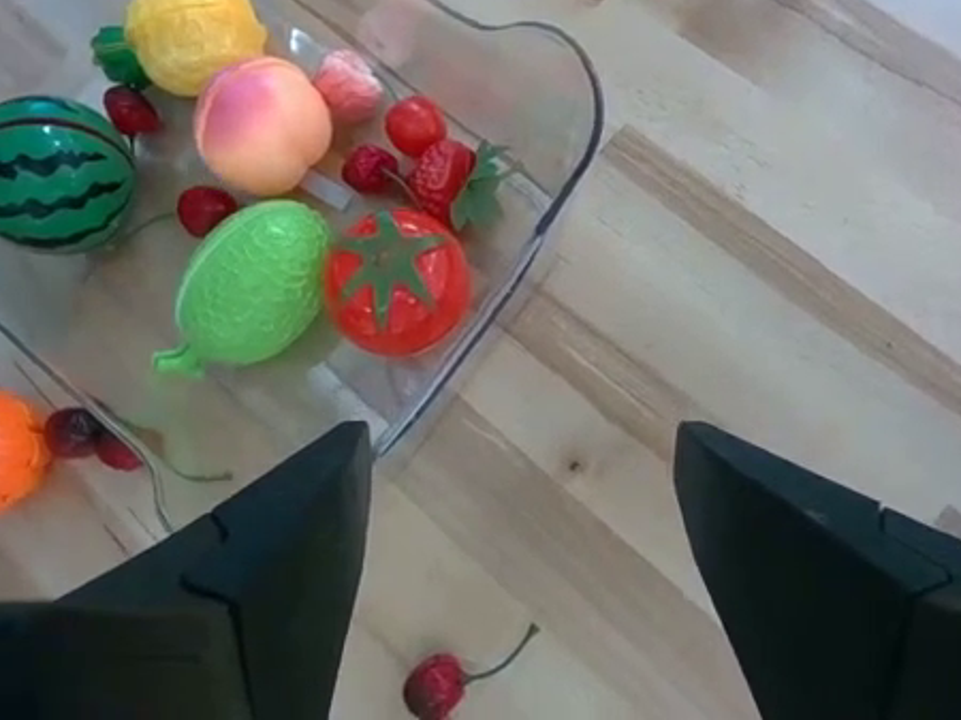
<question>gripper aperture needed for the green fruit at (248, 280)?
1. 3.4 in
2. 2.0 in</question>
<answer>2</answer>
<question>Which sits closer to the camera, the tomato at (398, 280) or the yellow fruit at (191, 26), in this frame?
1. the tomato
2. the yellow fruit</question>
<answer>1</answer>
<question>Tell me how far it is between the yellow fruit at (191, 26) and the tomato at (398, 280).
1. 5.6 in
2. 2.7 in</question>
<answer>1</answer>
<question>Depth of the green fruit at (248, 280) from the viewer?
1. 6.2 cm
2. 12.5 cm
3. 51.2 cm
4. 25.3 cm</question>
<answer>4</answer>
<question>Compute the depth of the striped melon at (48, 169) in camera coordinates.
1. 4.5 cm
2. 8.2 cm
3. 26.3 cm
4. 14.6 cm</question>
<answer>3</answer>
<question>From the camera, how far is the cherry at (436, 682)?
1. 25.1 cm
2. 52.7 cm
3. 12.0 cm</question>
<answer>1</answer>
